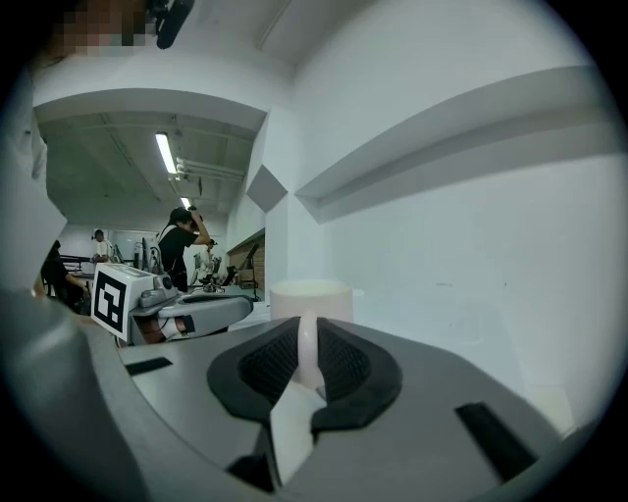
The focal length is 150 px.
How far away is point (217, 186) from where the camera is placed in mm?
3449

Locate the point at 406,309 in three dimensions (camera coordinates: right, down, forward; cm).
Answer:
(31.7, 21.2, 42.6)

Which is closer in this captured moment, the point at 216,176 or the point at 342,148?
the point at 342,148

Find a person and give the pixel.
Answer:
(181,243)

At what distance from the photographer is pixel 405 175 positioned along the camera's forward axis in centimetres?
44.3

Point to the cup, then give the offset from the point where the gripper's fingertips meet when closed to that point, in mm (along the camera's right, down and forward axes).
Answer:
[310,298], offset (6, -12, 6)

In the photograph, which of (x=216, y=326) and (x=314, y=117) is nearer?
(x=216, y=326)

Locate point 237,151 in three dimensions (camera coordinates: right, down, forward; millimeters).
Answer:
(-1405, -1799, 2355)

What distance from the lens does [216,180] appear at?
10.443 feet

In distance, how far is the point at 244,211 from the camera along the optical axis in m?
2.210

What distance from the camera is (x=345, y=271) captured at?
0.668 metres

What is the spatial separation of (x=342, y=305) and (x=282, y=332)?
5.5 centimetres

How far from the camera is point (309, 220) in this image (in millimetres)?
808

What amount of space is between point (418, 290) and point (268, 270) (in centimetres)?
84.4

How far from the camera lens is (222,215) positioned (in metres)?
4.662

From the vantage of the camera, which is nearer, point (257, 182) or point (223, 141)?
point (257, 182)

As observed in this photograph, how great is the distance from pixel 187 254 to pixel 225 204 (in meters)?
1.972

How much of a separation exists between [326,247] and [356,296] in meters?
0.419

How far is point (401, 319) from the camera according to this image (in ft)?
1.424
